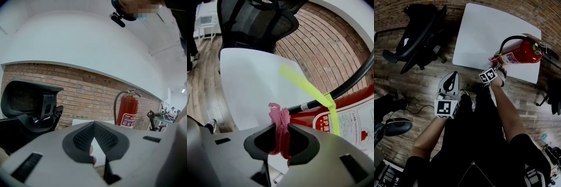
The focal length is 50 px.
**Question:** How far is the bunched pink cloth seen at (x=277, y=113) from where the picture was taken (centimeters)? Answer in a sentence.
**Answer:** Along the camera's viewing axis, the bunched pink cloth seen at (x=277, y=113) is 10.4 centimeters out.

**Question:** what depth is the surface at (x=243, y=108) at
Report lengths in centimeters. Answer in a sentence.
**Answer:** The camera is separated from the surface at (x=243, y=108) by 12.0 centimeters.

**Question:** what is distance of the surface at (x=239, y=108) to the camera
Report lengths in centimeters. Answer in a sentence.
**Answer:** In this image, the depth of the surface at (x=239, y=108) is roughly 11.5 centimeters.

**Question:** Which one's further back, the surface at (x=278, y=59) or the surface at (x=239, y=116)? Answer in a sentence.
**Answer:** Comparing the surface at (x=278, y=59) with the surface at (x=239, y=116), the object at greater depth is the surface at (x=278, y=59).

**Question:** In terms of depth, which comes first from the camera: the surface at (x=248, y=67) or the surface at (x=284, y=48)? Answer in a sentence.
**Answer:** Of the surface at (x=248, y=67) and the surface at (x=284, y=48), the lower depth value goes to the surface at (x=248, y=67).

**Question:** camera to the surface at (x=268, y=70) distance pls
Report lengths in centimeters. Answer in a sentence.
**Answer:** Measured from the camera, the surface at (x=268, y=70) is 22.0 centimeters away.

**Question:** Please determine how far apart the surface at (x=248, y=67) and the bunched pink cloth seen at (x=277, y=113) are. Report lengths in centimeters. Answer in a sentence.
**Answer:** Between the surface at (x=248, y=67) and the bunched pink cloth seen at (x=277, y=113), the distance is 17.9 centimeters.

